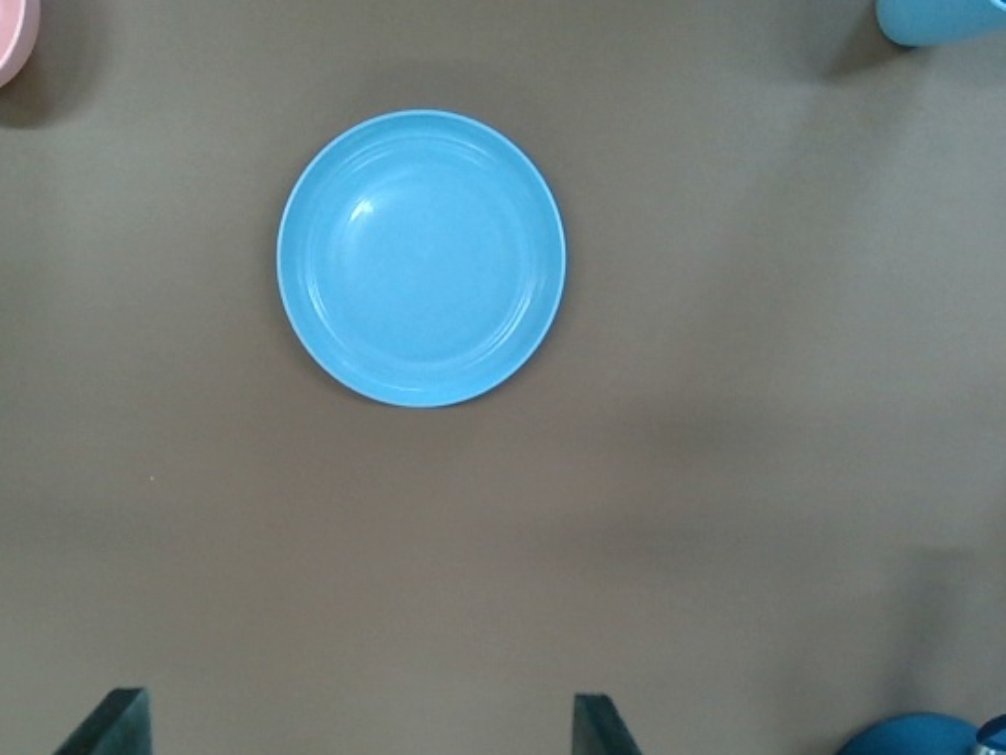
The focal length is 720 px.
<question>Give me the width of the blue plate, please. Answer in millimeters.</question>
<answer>200mm</answer>
